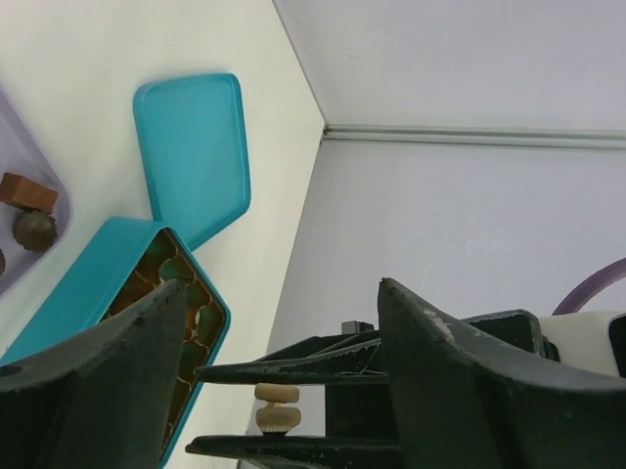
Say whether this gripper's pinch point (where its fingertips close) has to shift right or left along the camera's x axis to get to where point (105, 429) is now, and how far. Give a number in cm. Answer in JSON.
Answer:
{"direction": "left", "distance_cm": 2.9}

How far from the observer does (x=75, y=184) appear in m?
0.335

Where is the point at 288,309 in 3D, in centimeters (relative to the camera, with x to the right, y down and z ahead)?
(-5.2, 14.9, 84.2)

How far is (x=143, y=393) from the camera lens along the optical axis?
0.329 ft

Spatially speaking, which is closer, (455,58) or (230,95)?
(230,95)

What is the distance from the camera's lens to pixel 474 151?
85.0 cm

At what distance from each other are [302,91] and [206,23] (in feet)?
0.964

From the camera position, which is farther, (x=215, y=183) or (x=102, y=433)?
(x=215, y=183)

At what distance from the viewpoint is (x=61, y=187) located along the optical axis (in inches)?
12.45

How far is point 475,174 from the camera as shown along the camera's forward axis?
2.732ft

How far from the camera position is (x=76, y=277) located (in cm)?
32.8

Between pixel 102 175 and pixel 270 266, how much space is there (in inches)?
15.12

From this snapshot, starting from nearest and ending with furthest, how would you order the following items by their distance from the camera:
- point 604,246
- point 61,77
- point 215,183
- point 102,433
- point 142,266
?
point 102,433 → point 61,77 → point 142,266 → point 215,183 → point 604,246

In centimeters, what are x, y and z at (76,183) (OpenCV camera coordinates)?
(-19.5, -4.2, 33.5)

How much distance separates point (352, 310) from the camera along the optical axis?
2.652 ft

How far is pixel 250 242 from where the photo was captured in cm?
63.4

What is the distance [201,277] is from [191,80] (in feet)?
0.698

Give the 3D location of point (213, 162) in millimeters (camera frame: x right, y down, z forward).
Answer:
(-123, -88, 512)

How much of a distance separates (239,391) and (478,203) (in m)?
0.547

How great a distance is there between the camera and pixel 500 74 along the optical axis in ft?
2.287

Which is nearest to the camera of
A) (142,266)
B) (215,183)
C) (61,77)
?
(61,77)

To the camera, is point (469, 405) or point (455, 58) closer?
point (469, 405)

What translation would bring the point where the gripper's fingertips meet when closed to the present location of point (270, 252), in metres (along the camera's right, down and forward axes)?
(-0.061, 0.011, 0.555)

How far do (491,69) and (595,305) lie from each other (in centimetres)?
41.0

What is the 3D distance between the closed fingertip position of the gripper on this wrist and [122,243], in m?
0.242

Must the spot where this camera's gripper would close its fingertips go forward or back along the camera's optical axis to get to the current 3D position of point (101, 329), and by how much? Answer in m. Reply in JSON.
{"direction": "back", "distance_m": 0.054}

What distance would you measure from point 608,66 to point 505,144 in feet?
0.698
